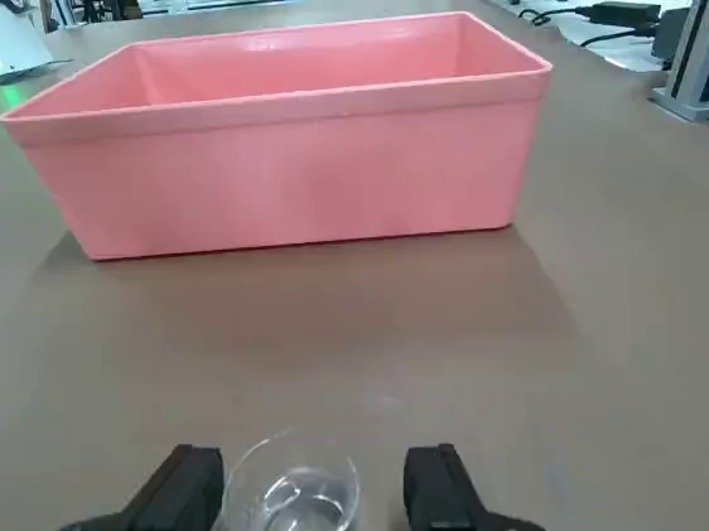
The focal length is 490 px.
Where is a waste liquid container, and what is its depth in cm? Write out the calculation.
Position in the image: (281, 151)
Edge pixels: (27, 156), (538, 115)
Size in the image = √((538 - 27)² + (156 - 115)²) = 513 px
Actual size ≈ 30.1 cm
Depth = focal length × actual size / size in the image = 490 × 30.1 / 513 = 28.8 cm
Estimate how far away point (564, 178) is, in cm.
39.1
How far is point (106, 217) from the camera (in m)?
0.318
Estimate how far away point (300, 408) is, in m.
0.225
